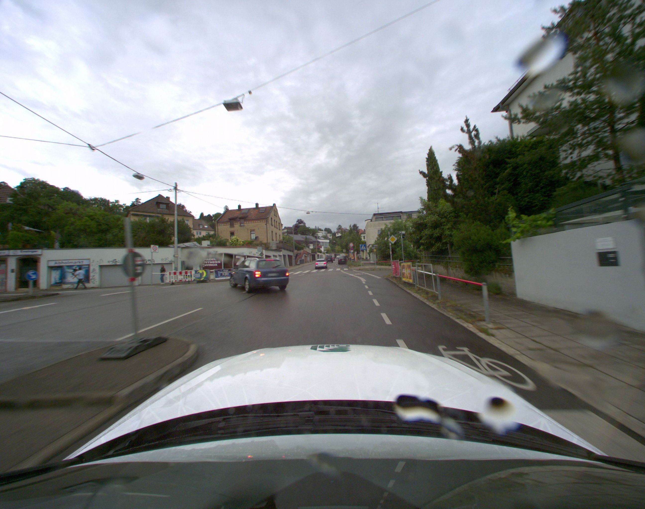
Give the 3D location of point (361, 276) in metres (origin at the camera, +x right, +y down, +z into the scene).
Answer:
(2.48, 1.67, 17.14)

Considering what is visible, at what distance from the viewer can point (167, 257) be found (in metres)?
23.3

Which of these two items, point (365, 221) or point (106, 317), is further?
point (365, 221)

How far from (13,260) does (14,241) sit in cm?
154

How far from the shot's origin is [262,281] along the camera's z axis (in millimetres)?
9324

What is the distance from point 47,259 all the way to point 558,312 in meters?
32.4

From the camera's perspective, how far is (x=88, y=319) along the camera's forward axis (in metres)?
6.23

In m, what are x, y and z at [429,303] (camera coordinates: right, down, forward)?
(3.06, 1.48, 7.18)

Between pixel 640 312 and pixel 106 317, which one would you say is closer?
pixel 640 312

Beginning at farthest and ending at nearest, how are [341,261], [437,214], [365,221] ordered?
[365,221] → [341,261] → [437,214]

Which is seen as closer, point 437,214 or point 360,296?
point 360,296

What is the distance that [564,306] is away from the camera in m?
5.41

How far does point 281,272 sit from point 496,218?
26.8 feet

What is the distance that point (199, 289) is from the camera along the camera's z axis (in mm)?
11774

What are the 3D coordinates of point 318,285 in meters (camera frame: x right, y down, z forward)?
(-0.41, 1.61, 12.05)

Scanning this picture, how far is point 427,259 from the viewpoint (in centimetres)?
1497

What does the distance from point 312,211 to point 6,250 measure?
86.4 feet

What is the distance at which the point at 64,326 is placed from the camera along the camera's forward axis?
223 inches

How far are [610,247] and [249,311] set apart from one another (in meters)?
7.83

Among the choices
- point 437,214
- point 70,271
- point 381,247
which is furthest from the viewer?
point 381,247

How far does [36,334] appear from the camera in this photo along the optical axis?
16.7 ft

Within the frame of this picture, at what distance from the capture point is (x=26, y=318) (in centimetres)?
655

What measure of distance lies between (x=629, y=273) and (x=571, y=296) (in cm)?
127
